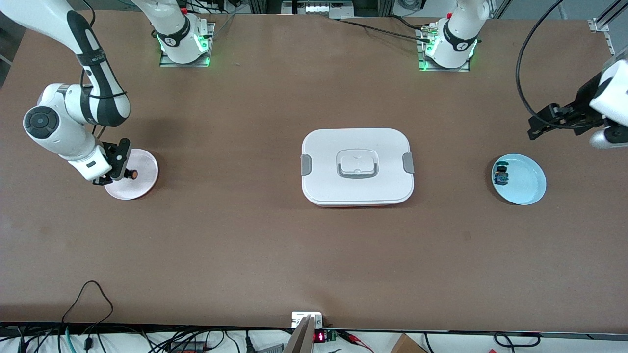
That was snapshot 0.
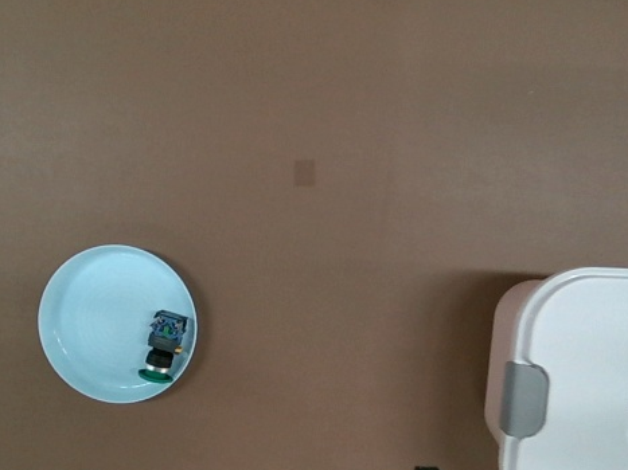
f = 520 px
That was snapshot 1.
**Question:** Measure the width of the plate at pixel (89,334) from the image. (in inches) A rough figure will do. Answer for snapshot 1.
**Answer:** 7

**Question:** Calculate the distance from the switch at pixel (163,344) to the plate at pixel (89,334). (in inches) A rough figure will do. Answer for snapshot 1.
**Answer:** 4

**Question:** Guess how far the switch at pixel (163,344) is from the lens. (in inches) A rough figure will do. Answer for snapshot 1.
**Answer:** 23

